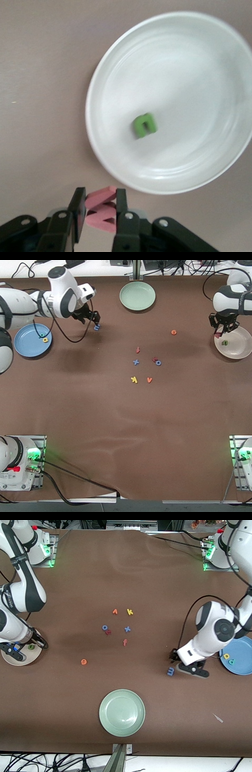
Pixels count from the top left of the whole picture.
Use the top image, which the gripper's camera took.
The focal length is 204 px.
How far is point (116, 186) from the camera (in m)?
0.263
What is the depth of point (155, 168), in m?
0.254
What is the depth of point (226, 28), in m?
0.203
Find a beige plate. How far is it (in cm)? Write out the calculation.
Pixel: (219, 58)
Edge pixels: (112, 175), (235, 30)
Apparent size = sqrt((235 - 112)^2 + (175 - 30)^2) = 190 px
Real size: about 19.8 cm
Distance = focal length * real size / apparent size = 204 * 19.8 / 190 = 21.3 cm
